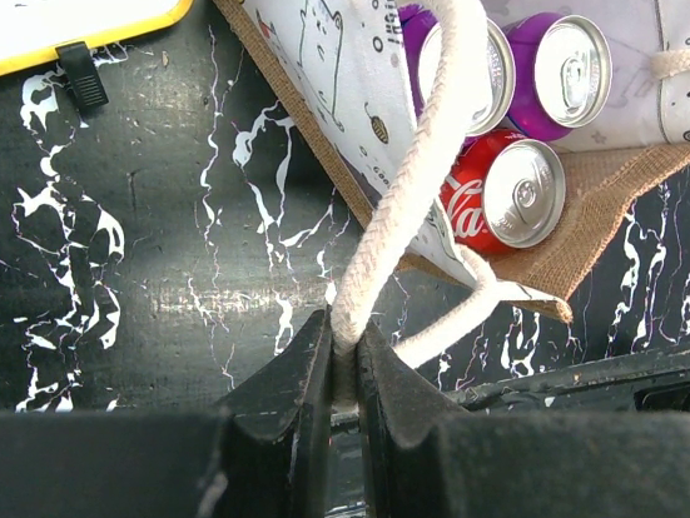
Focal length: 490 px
Query: Can you estimate how far the surface at [266, 116] is from the surface at [150, 402]?
Result: Roughly 0.186 m.
Query: Find the depth of the surface at [30, 446].
Result: Roughly 0.033 m.
Query: Tell me the distance from the viewpoint to the surface at [266, 116].
Result: Roughly 0.296 m.
Query: how far between the surface at [386, 417] and the surface at [158, 227]
Result: Roughly 0.242 m.
Query: How far is the surface at [334, 487] beyond the surface at [451, 446] as seen from the camera?
Result: Roughly 0.330 m.
Query: what's the real distance the surface at [334, 487] to the surface at [30, 446]
Result: Roughly 0.365 m.
Query: Find the distance between the surface at [386, 417] and the camera.
Result: Roughly 0.071 m.
Query: Depth estimate for the surface at [158, 227], please.
Result: Roughly 0.281 m.
